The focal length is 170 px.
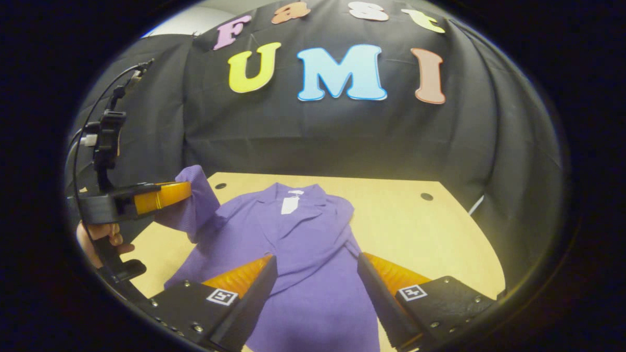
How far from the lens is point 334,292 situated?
0.23 m

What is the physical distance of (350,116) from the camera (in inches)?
22.88

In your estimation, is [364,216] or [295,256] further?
[364,216]

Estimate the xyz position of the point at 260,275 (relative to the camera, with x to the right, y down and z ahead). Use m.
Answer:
(-0.039, 0.083, 0.099)

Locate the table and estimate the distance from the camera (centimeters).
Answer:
[422, 225], 37.6 centimeters

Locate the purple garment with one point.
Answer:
[303,261]

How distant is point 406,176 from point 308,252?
1.850ft

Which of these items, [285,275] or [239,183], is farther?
[239,183]

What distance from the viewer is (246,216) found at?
1.442 feet

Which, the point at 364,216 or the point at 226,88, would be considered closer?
the point at 364,216

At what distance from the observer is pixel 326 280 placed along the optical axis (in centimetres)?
25.3

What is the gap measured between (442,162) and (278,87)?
31.42 inches

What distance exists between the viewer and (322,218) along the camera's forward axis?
0.43 meters

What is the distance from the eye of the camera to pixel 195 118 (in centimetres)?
72.6

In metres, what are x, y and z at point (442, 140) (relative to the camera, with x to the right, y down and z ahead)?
(0.548, -0.179, 0.541)

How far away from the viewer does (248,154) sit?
2.456ft

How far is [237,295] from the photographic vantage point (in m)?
0.06

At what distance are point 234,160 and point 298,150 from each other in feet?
1.16

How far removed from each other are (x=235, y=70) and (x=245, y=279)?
0.89m
